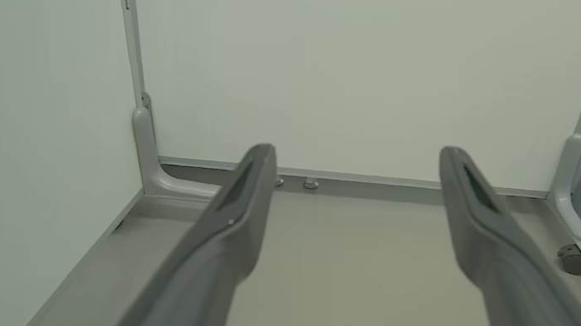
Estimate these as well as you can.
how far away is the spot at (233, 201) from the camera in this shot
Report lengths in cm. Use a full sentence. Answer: The range from the camera to the spot at (233, 201) is 9.3 cm.
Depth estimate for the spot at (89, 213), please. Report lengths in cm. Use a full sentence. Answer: The estimated depth of the spot at (89, 213) from the camera is 70.9 cm.
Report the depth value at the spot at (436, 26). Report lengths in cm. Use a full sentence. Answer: The spot at (436, 26) has a depth from the camera of 76.8 cm.
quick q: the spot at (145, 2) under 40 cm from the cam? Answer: No
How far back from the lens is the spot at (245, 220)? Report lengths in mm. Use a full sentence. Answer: Measured from the camera, the spot at (245, 220) is 87 mm away.
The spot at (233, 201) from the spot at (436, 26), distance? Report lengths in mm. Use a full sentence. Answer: The straight-line distance between the spot at (233, 201) and the spot at (436, 26) is 790 mm.
